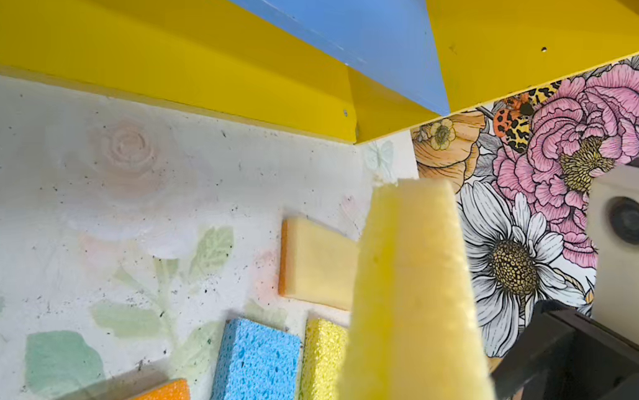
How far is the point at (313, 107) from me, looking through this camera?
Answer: Close to 0.496 metres.
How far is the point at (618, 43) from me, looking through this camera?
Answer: Close to 0.390 metres.
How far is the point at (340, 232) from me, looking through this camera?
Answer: Close to 0.513 metres.
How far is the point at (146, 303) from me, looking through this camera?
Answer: Close to 0.306 metres.
